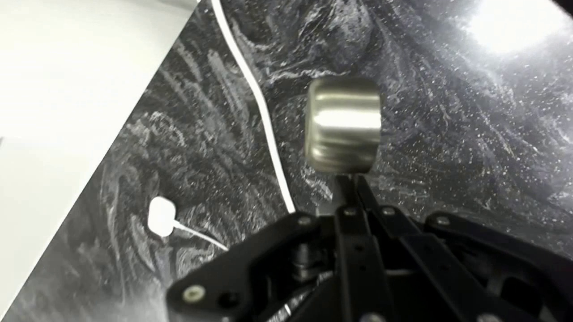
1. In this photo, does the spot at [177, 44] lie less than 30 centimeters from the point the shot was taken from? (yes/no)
No
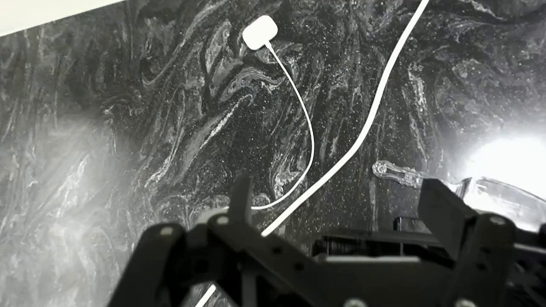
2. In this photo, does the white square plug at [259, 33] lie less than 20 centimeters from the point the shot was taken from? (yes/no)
No
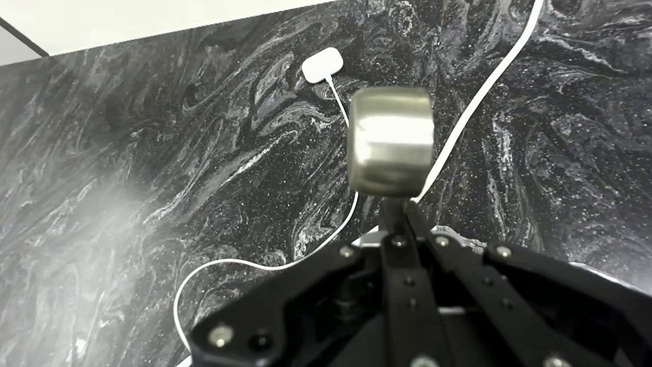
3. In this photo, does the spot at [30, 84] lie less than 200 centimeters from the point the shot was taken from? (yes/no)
Yes
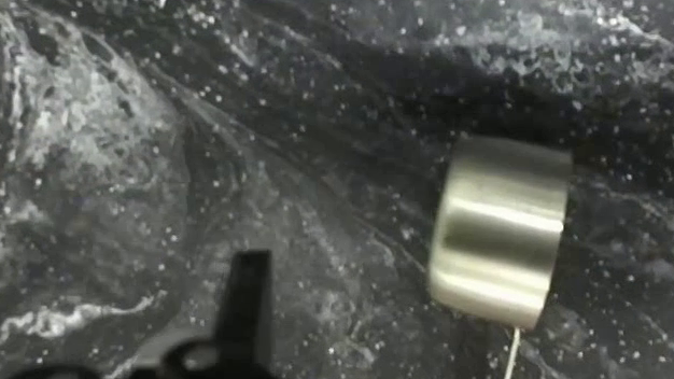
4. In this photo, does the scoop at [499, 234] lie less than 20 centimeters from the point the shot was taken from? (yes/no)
Yes
